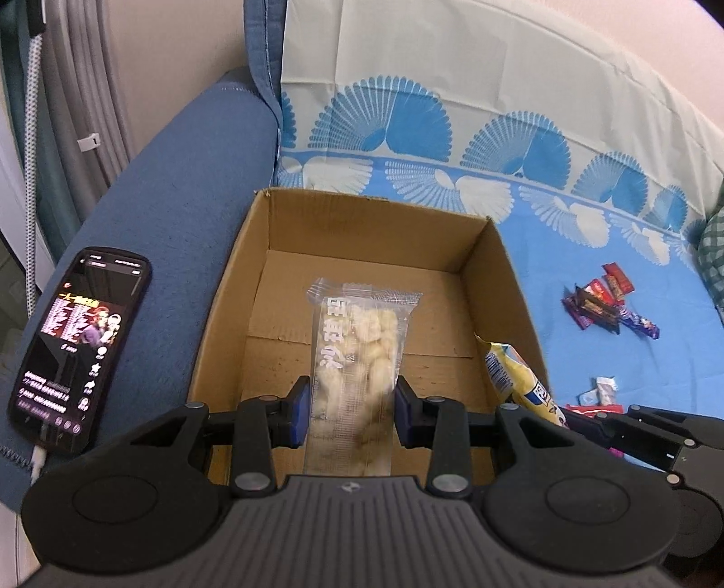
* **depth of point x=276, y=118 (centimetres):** 51.8
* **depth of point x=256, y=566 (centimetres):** 3.7
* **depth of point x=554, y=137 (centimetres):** 56.5
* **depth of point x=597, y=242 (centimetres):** 60.4
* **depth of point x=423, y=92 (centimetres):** 52.0
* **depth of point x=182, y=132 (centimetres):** 38.0
